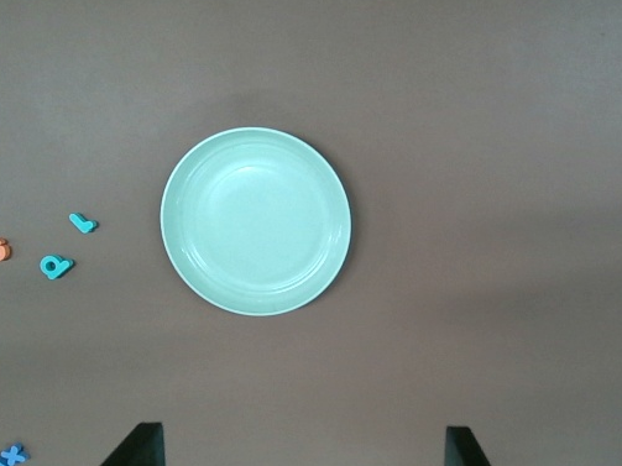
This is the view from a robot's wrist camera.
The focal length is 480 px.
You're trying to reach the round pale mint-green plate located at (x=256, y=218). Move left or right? Left
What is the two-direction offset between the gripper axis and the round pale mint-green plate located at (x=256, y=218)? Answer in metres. 0.077 metres left, then 0.066 metres up
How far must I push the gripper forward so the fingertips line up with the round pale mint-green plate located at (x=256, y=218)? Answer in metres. 0.366 metres
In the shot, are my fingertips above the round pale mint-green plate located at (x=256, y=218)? No
